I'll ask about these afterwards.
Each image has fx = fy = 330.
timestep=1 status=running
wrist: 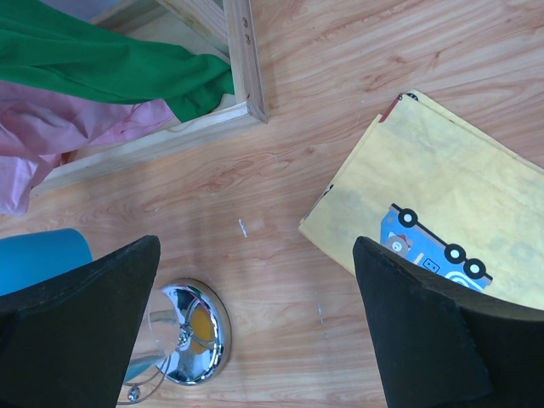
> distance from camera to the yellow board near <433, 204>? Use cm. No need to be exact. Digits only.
34
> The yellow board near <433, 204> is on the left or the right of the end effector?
right
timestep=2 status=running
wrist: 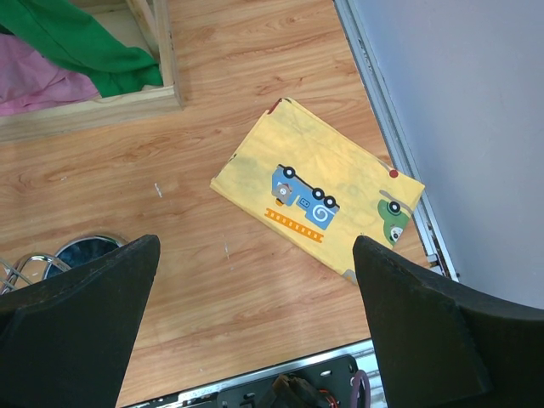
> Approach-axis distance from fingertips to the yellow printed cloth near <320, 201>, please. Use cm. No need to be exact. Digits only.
25
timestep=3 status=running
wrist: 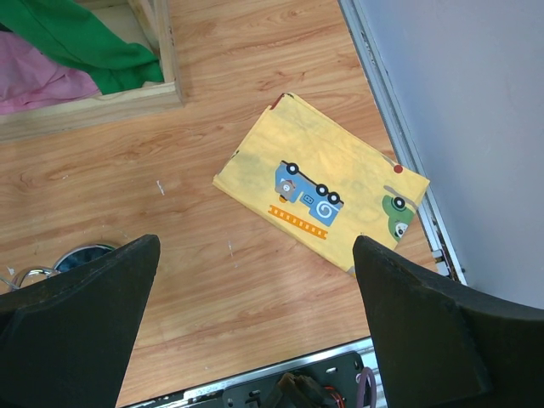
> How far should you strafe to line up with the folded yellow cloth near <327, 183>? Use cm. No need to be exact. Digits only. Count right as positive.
10
